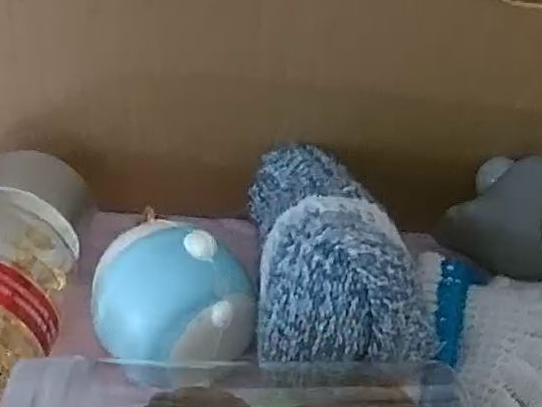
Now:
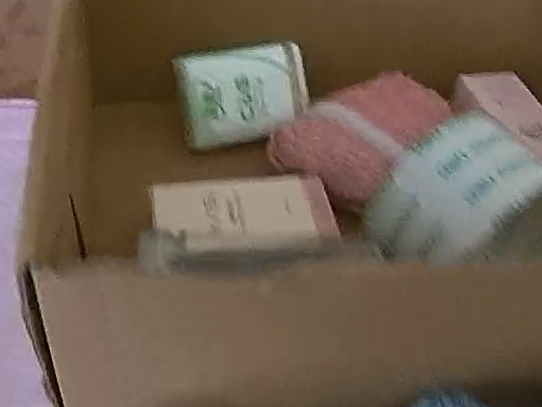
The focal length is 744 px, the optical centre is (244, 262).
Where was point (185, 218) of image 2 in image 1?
hidden
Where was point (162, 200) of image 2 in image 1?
hidden
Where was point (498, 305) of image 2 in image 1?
[331, 17]
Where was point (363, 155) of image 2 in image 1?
out of view
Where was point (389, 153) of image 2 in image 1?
out of view
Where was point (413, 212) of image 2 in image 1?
out of view
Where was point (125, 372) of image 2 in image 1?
out of view
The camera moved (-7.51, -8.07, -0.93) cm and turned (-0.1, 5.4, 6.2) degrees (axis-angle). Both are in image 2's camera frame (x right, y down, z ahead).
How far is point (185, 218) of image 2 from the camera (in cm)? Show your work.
In image 1: hidden, so can't triangulate
Estimated depth ≈ 31.0 cm
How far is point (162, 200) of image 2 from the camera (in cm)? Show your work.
In image 1: hidden, so can't triangulate
Estimated depth ≈ 31.6 cm
